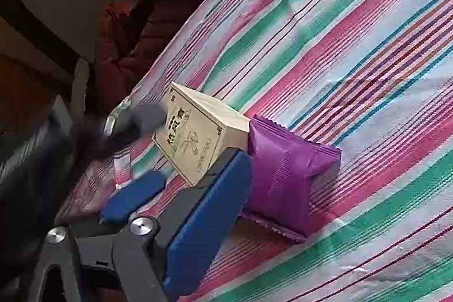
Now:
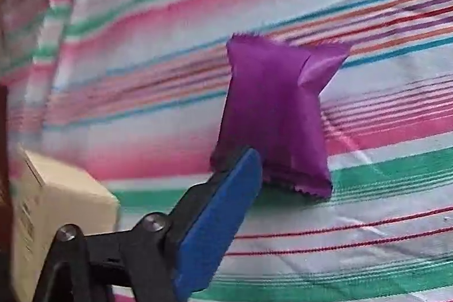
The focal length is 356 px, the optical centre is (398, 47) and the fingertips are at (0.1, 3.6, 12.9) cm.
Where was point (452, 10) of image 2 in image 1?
[363, 92]
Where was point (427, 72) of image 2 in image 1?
[360, 147]
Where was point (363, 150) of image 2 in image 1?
[338, 217]
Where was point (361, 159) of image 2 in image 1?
[340, 223]
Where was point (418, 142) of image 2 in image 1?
[369, 199]
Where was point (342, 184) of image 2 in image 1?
[334, 244]
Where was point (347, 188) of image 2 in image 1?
[338, 246]
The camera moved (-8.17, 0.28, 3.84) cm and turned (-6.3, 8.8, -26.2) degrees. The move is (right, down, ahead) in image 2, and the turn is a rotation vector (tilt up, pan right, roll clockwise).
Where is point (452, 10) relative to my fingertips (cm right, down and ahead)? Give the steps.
Same point in image 1: (363, 92)
Lens distortion: small
Without the rotation = (363, 92) rotated by (6.3, -8.8, 26.2) degrees = (301, 22)
Parallax in x = 301 - 452 = -151 px
Pixels from centre = 301 - 398 = -97 px
Depth = (focal length × move right - pixels from centre × move ahead) / parallax = (356 × (-8.17) - (-97) × 3.84) / (-151) = (-2908.52 - (-372.48)) / (-151) = -2536.04 / (-151) = 16.8 cm
Right of the camera = (x - centre x) × depth / focal length = (452 - 398) × 16.8 / 356 = 2.5 cm
Down from the camera = (y - centre y) × depth / focal length = (10 - 47) × 16.8 / 356 = -1.7 cm
Offset = (right, down, depth) - fingertips = (2.5, -1.7, 16.8) - (0.1, 3.6, 12.9) = (2.4, -5.3, 3.9) cm
If I closed now, would that point be between the fingertips? no
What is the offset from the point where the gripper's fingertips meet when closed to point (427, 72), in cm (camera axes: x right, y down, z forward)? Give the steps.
Same point in image 1: (360, 147)
Lens distortion: small
Without the rotation = (360, 147) rotated by (6.3, -8.8, 26.2) degrees = (274, 70)
Parallax in x = 274 - 427 = -153 px
Pixels from centre = 274 - 398 = -124 px
Depth = (focal length × move right - pixels from centre × move ahead) / parallax = (356 × (-8.17) - (-124) × 3.84) / (-153) = (-2908.52 - (-476.16)) / (-153) = -2432.36 / (-153) = 15.9 cm
Right of the camera = (x - centre x) × depth / focal length = (427 - 398) × 15.9 / 356 = 1.3 cm
Down from the camera = (y - centre y) × depth / focal length = (72 - 47) × 15.9 / 356 = 1.1 cm
Offset = (right, down, depth) - fingertips = (1.3, 1.1, 15.9) - (0.1, 3.6, 12.9) = (1.2, -2.5, 3.0) cm
If I closed now, would that point be between the fingertips? no
